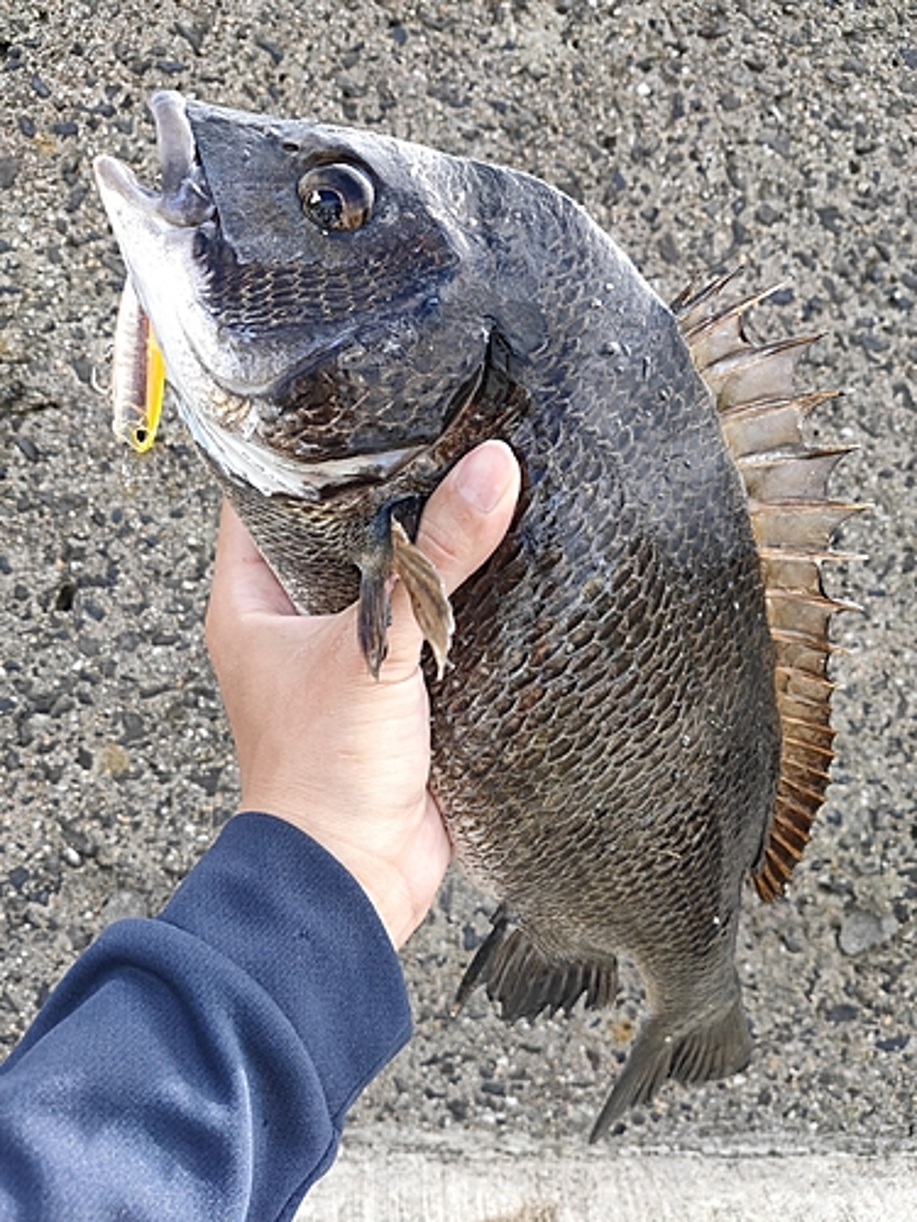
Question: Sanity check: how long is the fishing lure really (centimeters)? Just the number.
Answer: 5.2

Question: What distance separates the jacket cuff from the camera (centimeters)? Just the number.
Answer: 50.3

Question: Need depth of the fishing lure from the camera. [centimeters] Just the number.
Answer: 53.9

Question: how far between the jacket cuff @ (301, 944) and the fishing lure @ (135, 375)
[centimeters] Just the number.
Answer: 17.6

